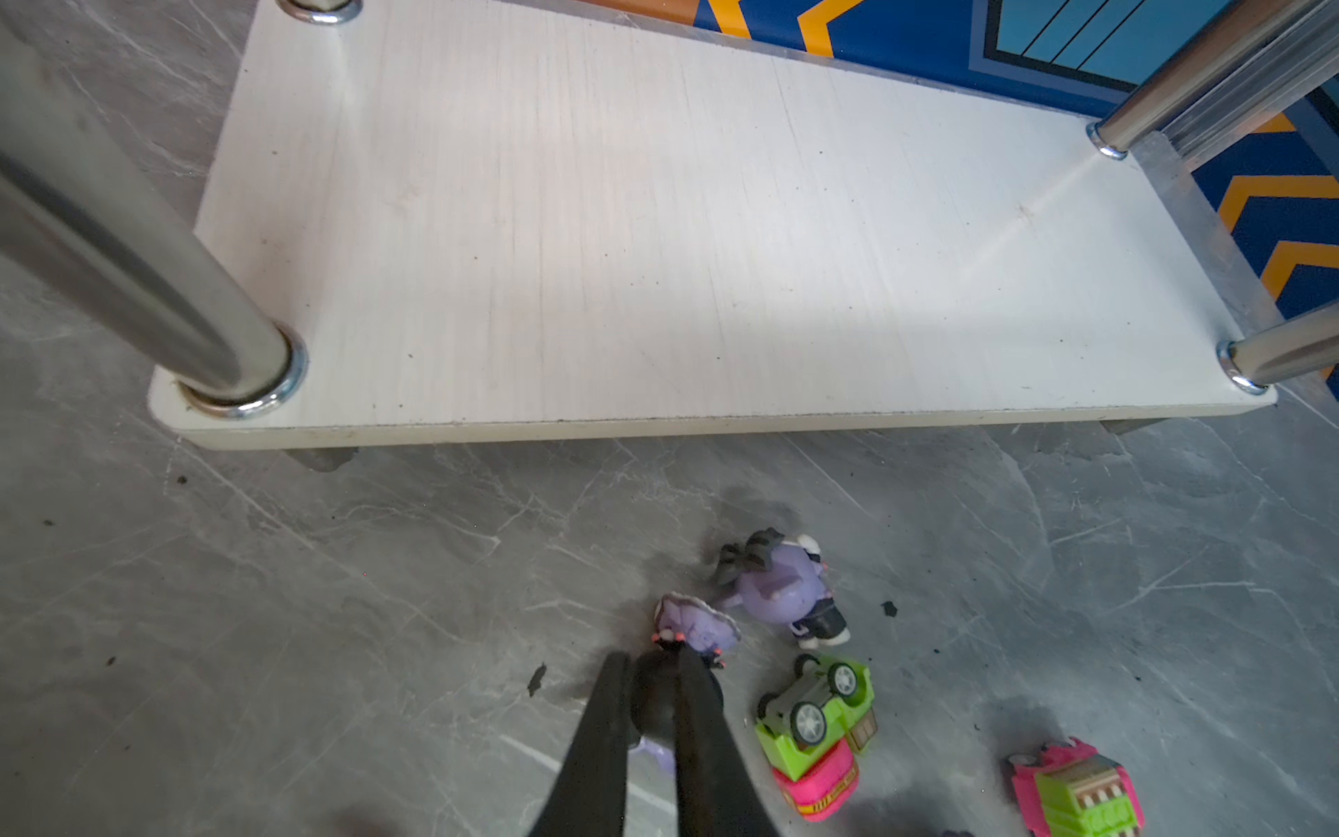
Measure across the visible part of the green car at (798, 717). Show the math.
True size ~ 4.8 cm
Edges: (757, 736), (871, 685)
Size in the image = sqrt((871 - 757)**2 + (736 - 685)**2) = 125 px
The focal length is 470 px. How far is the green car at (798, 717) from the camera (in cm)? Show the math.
Distance = focal length * true size / size in the image = 470 * 4.8 / 125 = 18.0 cm
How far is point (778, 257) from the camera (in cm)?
20.4
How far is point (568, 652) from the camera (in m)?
0.189
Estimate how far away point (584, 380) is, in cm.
16.1
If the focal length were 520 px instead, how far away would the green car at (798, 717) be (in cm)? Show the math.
Distance = focal length * true size / size in the image = 520 * 4.8 / 125 = 20.0 cm
